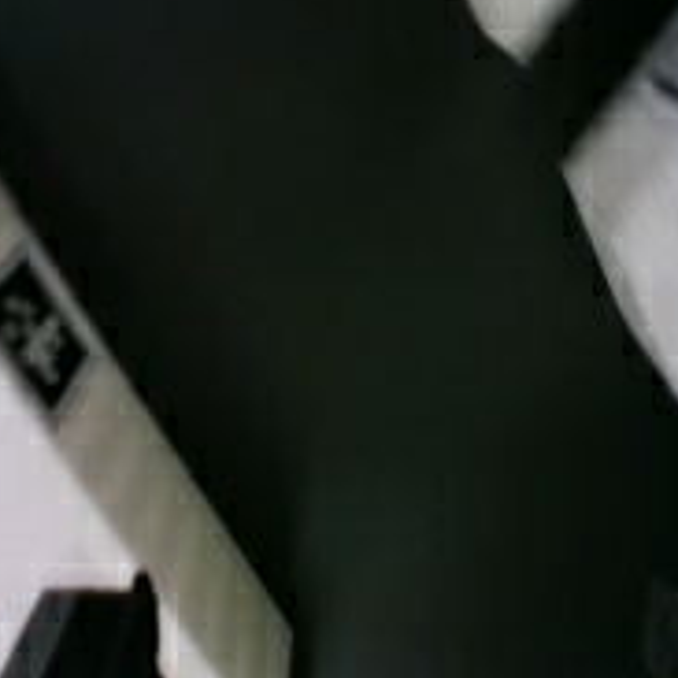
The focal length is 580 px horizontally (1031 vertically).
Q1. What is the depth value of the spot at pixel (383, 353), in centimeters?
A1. 15.7

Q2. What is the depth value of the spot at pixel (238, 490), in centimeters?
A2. 16.6

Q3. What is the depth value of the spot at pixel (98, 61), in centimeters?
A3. 14.2

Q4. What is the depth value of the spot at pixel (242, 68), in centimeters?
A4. 14.2

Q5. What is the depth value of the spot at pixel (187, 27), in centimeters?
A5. 14.0

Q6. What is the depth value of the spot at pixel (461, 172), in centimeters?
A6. 14.6

